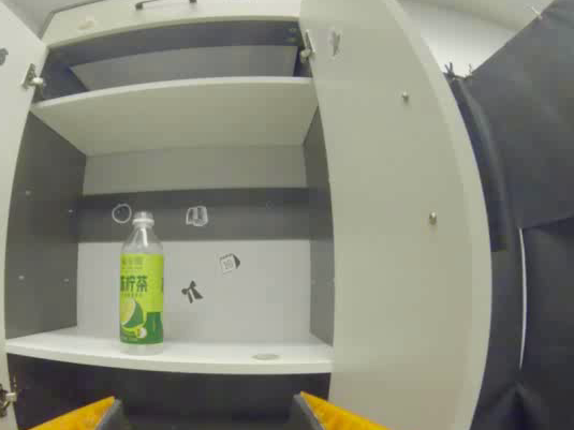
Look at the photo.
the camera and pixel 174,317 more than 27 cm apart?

Yes

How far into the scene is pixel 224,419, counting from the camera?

About 59.7 cm

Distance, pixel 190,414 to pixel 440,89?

About 76.7 cm

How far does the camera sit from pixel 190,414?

About 60.3 cm

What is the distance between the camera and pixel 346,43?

About 32.5 cm

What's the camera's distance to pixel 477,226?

About 16.3 cm

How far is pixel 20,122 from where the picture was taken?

About 40.6 cm

